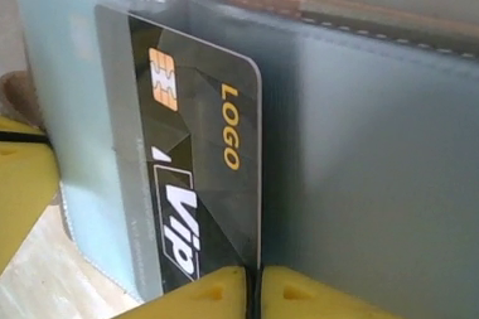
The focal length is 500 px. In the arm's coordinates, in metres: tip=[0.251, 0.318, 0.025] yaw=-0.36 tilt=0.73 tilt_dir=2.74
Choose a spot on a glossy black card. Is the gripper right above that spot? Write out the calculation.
Glossy black card: pixel (196, 178)
Where the gripper would land: (283, 269)
Gap right in the image: about -0.018 m
Gap up in the image: about 0.017 m
Image right, in the arm's axes = (cos(yaw), sin(yaw)) = (cos(-0.36), sin(-0.36)) = (0.936, -0.352)
Image up, in the arm's axes = (-sin(yaw), cos(yaw)) = (0.352, 0.936)
Move = gap right * image right + gap up * image up = -0.018 * (0.936, -0.352) + 0.017 * (0.352, 0.936) = (-0.011, 0.022) m
New position = tip + move = (0.251, 0.318) + (-0.011, 0.022) = (0.240, 0.340) m
Distance to move = sqrt((-0.011)^2 + 0.022^2) = 0.025 m
Lined up (within 0.02 m)? 0.025 >= 0.02, so no
